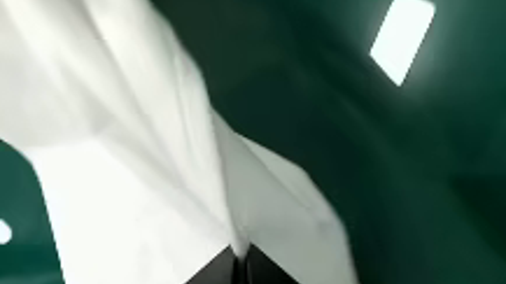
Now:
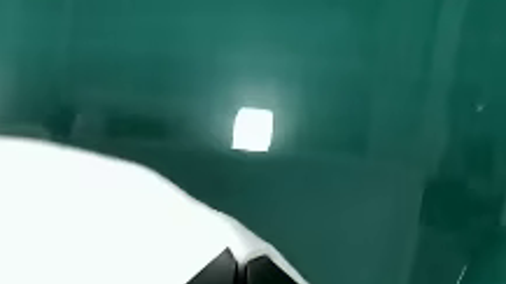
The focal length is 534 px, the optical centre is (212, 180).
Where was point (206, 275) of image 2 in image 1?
on the gripper
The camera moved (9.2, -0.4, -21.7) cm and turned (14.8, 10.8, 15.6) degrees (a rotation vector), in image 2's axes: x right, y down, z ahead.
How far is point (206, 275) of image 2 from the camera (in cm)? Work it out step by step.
Match in image 1: it moves with the camera, so can't triangulate
Depth ≈ 14.1 cm
